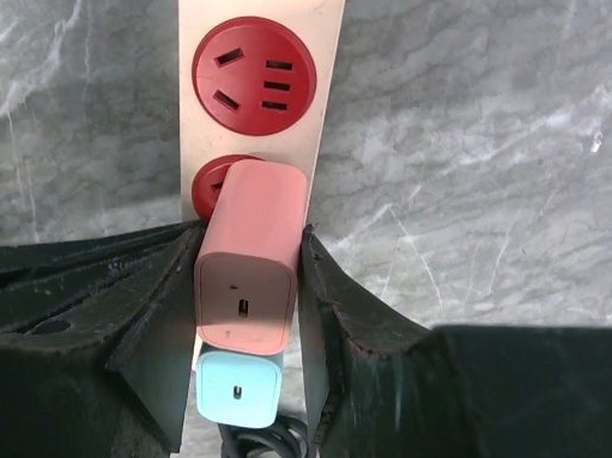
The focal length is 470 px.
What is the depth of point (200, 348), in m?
0.151
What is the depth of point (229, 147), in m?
0.152
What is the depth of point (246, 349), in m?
0.138
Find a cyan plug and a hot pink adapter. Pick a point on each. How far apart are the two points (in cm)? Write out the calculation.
Cyan plug: pixel (238, 384), depth ≈ 15.1 cm
Hot pink adapter: pixel (247, 262), depth ≈ 12.1 cm
Difference across the image ≈ 4.4 cm
Depth difference = 15.1 - 12.1 = 3.0 cm
Distance = √(difference across the image² + depth difference²) = √(4.4² + 3.0²) = 5.3 cm
